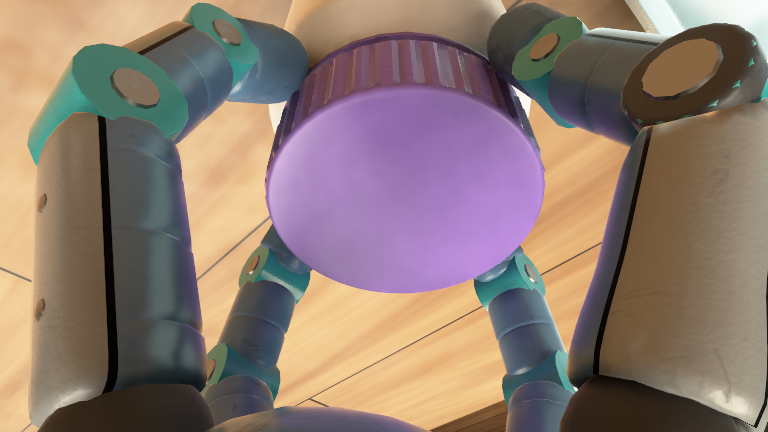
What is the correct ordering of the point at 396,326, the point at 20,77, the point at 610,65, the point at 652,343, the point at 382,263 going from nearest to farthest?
the point at 652,343 < the point at 610,65 < the point at 382,263 < the point at 20,77 < the point at 396,326

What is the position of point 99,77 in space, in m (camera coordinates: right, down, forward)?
(-0.034, -0.017, 0.061)

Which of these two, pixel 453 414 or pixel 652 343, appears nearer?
pixel 652 343

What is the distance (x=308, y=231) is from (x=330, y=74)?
0.110ft

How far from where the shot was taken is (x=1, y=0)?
0.187 metres

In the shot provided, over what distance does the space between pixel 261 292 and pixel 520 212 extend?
0.064 m

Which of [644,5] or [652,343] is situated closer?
[652,343]

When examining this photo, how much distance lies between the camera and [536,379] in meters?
0.115

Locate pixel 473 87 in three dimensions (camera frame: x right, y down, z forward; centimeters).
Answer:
(1.6, -2.3, 9.1)

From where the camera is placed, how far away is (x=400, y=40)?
9.9 cm

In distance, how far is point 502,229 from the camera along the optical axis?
0.110 m

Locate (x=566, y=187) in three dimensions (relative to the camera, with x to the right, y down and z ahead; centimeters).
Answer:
(8.9, -1.4, 24.9)

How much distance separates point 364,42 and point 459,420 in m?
2.234

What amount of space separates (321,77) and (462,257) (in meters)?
0.050

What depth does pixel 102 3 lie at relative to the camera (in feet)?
0.615

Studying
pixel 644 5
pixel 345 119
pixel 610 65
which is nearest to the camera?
pixel 610 65

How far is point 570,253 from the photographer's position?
0.283 m

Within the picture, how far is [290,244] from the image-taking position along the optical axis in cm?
11.3

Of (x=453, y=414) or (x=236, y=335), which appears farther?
(x=453, y=414)

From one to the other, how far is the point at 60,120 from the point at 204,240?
0.224 metres

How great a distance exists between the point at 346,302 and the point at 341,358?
66 millimetres

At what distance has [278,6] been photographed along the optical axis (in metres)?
0.188

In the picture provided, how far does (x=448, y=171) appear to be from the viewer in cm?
9.9
